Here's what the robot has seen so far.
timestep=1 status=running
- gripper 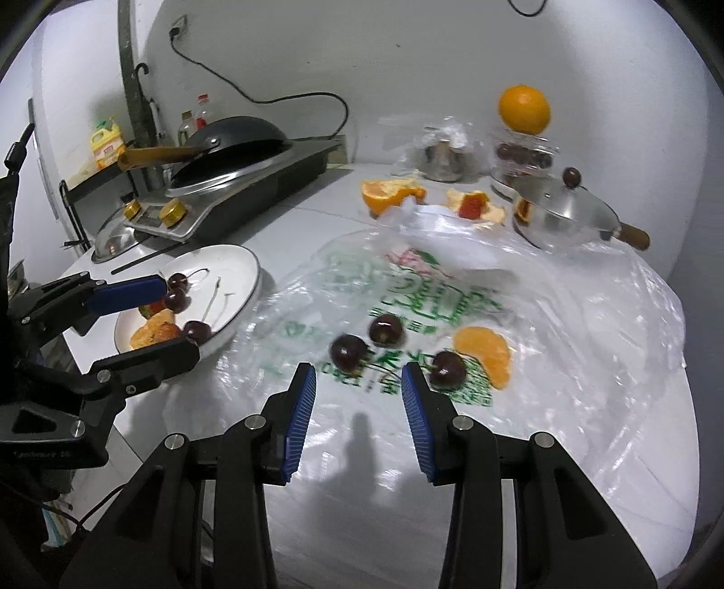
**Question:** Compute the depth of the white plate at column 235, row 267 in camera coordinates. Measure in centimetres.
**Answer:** 30.3 centimetres

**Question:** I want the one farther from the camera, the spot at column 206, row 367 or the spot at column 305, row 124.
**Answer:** the spot at column 305, row 124

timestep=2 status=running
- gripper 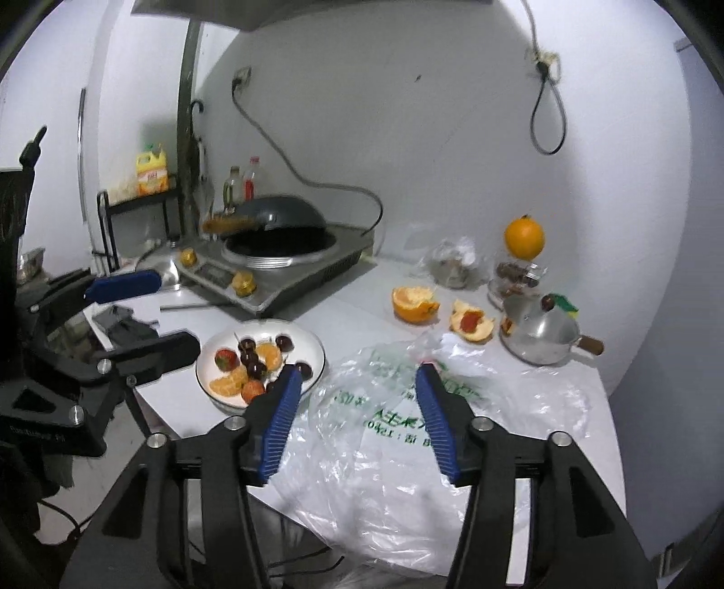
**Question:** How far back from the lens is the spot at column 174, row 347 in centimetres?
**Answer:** 10.7 centimetres

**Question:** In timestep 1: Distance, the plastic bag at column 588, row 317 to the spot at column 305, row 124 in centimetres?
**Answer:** 72.1 centimetres

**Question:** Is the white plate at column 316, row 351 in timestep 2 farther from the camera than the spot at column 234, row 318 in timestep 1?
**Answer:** yes

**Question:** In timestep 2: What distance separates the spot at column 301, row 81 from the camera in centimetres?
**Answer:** 68.5 centimetres

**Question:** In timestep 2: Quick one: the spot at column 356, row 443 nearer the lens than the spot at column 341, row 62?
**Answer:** yes

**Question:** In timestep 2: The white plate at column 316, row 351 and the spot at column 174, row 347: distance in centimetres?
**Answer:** 28.9 centimetres

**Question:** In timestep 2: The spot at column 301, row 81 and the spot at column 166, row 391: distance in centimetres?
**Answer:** 91.0 centimetres

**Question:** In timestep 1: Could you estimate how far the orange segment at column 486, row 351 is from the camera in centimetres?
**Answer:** 19.2 centimetres

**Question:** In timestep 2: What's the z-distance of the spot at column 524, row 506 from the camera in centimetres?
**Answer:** 19.2 centimetres

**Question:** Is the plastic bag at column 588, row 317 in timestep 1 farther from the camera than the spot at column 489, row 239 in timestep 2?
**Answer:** no

